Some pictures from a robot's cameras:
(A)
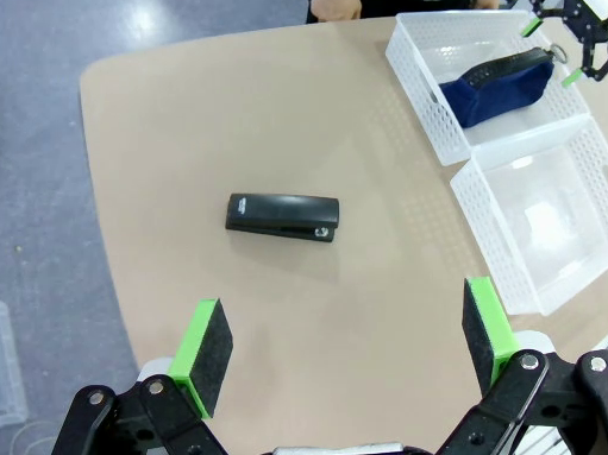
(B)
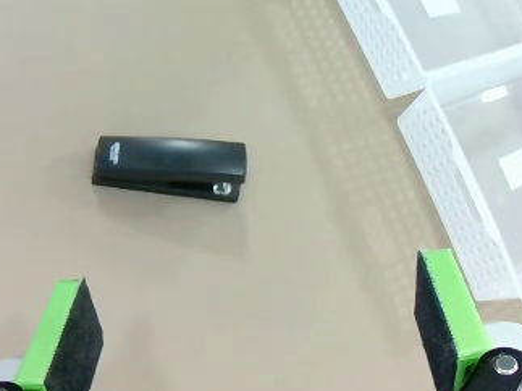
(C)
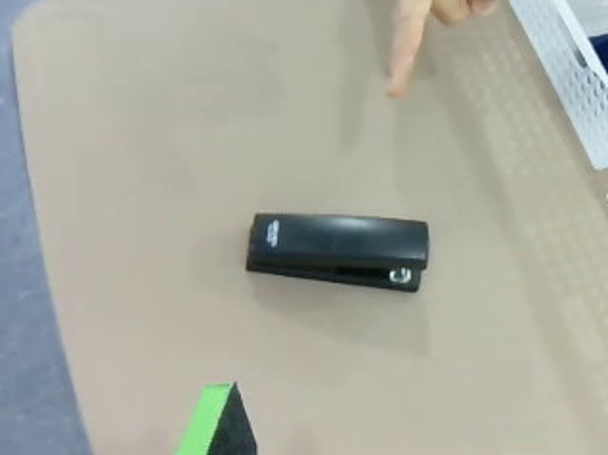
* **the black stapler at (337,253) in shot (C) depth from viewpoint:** 42.6 cm
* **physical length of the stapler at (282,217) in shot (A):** 11.3 cm
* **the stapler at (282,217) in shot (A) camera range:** 42.7 cm
